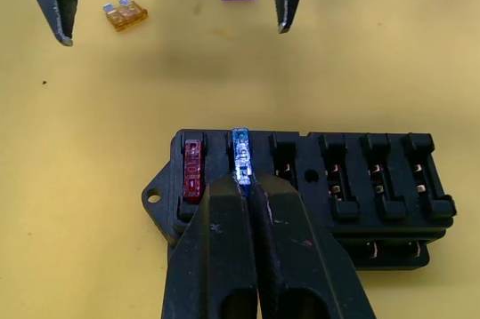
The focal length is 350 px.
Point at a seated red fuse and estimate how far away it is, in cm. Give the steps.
Pixel: (192, 174)
Endpoints: (192, 139), (192, 203)
Size in the image = 203 - 139 = 64 px
Real size ~ 2.1 cm
Depth = focal length * real size / size in the image = 350 * 2.1 / 64 = 11.5 cm
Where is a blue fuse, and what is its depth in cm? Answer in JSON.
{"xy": [240, 157], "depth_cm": 11.0}
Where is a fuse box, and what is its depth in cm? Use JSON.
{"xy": [310, 193], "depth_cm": 11.3}
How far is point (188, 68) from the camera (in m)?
0.163
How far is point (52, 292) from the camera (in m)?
0.114
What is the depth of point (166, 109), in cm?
15.1
